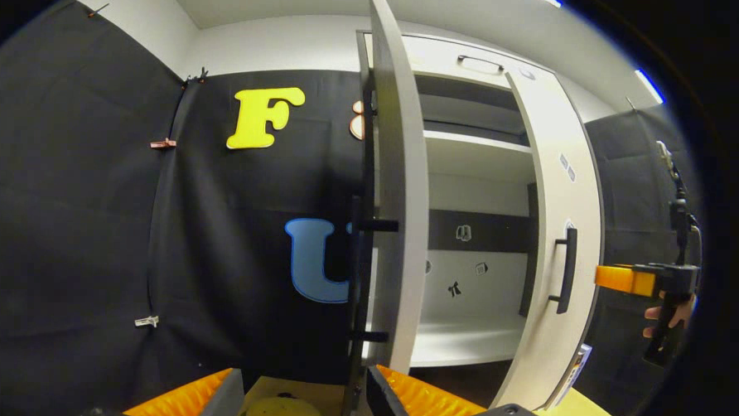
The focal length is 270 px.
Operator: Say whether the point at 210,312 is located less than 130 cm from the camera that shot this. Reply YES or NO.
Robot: YES
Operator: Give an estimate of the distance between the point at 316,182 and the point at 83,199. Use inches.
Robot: I get 30.6 in.
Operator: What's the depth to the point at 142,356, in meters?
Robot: It's 0.519 m away.
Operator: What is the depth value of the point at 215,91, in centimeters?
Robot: I'd say 91.0 cm.
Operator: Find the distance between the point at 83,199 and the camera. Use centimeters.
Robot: The depth is 41.3 cm.
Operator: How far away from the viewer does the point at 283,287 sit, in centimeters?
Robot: Looks like 81.0 cm.
